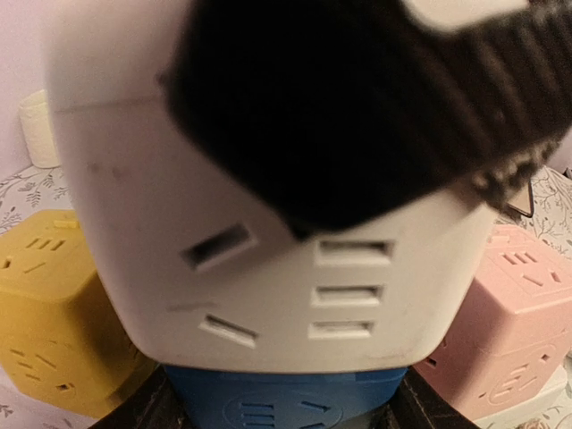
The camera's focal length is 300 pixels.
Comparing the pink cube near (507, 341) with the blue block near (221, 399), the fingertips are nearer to the blue block.
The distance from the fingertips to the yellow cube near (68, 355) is 68 mm.
